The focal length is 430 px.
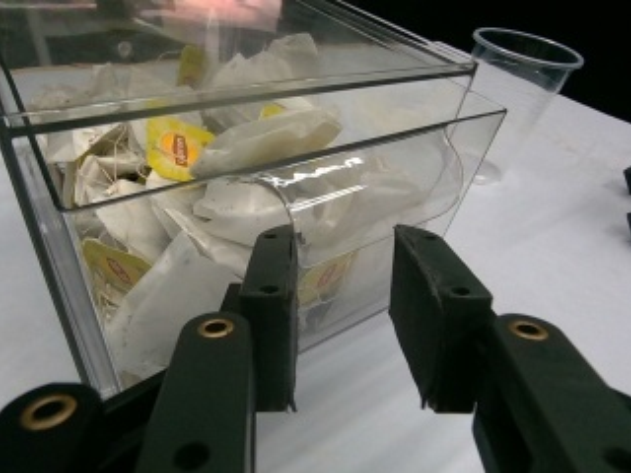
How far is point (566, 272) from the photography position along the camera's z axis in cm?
25.9

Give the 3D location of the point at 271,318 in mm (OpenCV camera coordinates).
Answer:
(-8, 14, 73)

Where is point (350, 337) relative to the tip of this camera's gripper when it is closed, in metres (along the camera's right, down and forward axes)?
(0.009, 0.039, 0.083)

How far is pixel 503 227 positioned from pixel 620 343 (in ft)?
0.307

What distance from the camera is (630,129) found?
0.473 m

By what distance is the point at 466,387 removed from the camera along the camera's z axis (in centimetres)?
7.7

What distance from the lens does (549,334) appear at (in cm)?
6.9

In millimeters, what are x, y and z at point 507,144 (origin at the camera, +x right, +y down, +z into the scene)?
(138, -66, 311)

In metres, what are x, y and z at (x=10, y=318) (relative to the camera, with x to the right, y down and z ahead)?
(-0.127, 0.034, 0.174)

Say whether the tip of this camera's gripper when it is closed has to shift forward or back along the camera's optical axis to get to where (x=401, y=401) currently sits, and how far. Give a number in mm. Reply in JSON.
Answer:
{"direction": "forward", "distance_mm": 63}

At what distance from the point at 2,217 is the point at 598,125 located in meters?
0.542

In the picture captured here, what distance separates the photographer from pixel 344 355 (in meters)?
0.189

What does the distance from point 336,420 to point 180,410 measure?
0.126m

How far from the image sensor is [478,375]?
7.6 centimetres

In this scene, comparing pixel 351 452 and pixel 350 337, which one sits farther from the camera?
pixel 350 337

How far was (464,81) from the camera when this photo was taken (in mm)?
162

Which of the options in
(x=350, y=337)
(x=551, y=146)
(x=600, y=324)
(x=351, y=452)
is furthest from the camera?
(x=551, y=146)

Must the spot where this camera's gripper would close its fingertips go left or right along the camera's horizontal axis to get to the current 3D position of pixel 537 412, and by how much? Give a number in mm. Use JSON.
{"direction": "right", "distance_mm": 22}

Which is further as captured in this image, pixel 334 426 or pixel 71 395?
pixel 334 426

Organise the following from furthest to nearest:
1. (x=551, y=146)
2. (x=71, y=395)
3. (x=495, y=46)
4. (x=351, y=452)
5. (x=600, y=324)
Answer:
(x=551, y=146) > (x=495, y=46) > (x=600, y=324) > (x=351, y=452) > (x=71, y=395)

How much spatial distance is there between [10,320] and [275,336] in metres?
0.156

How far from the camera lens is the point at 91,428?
5.2 centimetres

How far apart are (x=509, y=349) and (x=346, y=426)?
116mm

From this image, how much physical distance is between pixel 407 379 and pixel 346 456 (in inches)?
1.76

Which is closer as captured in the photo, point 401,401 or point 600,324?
point 401,401

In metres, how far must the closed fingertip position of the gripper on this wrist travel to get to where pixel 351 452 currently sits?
0.085

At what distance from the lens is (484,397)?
0.073 m
